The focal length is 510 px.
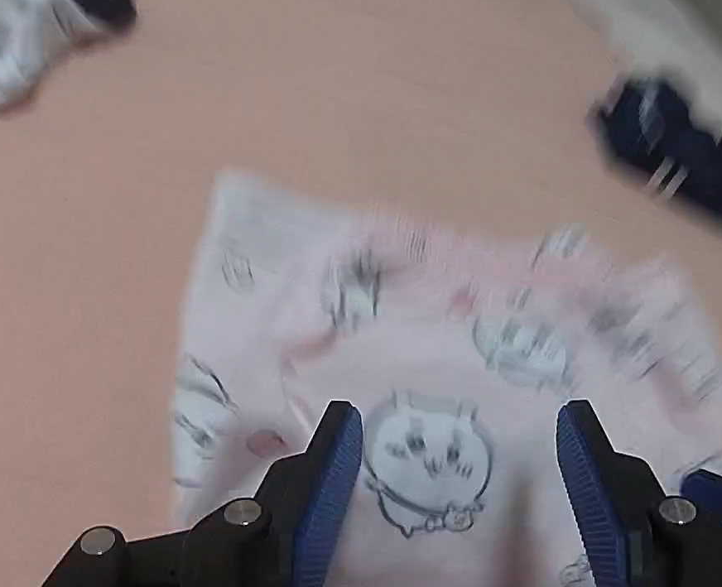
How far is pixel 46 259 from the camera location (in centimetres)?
17.8

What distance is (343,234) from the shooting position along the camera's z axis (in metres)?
0.22

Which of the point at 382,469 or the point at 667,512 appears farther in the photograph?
the point at 382,469

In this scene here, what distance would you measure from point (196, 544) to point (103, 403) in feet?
0.34

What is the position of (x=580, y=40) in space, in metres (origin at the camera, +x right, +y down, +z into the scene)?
(0.274, -0.334, 0.564)

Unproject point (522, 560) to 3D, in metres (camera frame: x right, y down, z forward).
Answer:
(0.052, 0.093, 0.153)

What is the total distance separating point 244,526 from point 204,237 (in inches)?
6.04

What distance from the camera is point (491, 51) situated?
0.43m

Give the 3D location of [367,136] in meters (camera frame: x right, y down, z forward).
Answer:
(0.002, -0.091, 0.287)

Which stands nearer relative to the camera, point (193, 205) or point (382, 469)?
point (382, 469)

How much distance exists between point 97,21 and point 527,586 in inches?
13.78

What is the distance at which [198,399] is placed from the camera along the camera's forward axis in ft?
0.54

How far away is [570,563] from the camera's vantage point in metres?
0.15

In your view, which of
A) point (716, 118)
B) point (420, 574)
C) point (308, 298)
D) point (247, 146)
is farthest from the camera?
point (716, 118)

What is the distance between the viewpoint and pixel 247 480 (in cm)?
15.2

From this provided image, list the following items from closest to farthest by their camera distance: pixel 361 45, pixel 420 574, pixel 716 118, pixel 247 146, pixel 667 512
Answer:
pixel 667 512 < pixel 420 574 < pixel 247 146 < pixel 361 45 < pixel 716 118

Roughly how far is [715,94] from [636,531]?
2.504ft

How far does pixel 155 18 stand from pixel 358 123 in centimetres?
16.9

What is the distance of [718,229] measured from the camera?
0.39 metres

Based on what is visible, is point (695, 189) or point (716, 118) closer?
point (695, 189)

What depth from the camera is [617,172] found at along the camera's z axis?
37.4 cm

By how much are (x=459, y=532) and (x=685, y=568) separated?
0.345 ft

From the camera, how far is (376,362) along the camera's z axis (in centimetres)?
18.2
